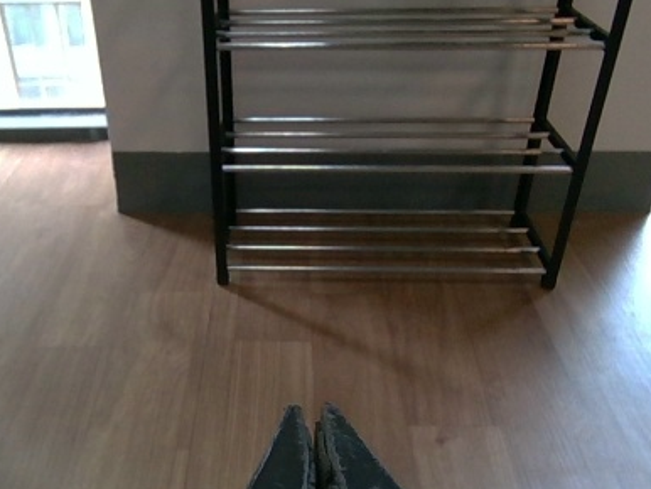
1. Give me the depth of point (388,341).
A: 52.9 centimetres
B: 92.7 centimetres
B
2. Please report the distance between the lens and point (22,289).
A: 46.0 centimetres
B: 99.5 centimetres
B
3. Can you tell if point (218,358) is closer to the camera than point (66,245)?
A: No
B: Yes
B
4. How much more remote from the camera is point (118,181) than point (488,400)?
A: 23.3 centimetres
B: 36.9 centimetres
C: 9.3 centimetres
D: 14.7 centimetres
B
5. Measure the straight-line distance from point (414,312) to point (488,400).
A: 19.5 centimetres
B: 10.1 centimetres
A
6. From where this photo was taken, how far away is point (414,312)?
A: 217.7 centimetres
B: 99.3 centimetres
B
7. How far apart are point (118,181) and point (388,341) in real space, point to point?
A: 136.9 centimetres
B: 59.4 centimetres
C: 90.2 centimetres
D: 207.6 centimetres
B
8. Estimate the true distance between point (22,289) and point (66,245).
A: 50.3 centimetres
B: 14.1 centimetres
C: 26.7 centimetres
B
